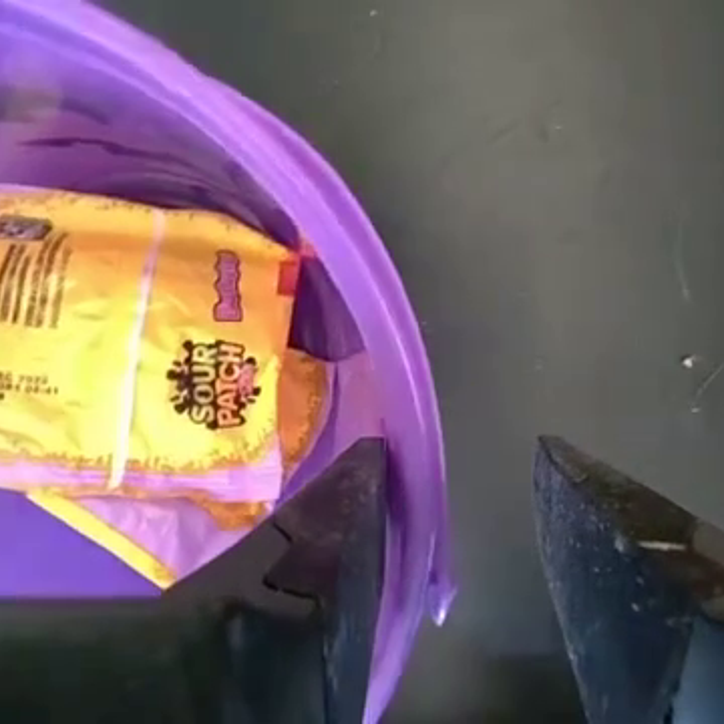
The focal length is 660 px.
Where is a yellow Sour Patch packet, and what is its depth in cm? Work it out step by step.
Pixel: (113, 391)
Edges: (102, 494), (141, 207)
Size in the image = sqrt((141 - 102)^2 + (494 - 207)^2) = 290 px
True size ≈ 5.5 cm
Distance = focal length * true size / size in the image = 660 * 5.5 / 290 = 12.5 cm
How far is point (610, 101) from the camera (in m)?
0.194
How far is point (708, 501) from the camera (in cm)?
21.8
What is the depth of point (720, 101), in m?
0.195
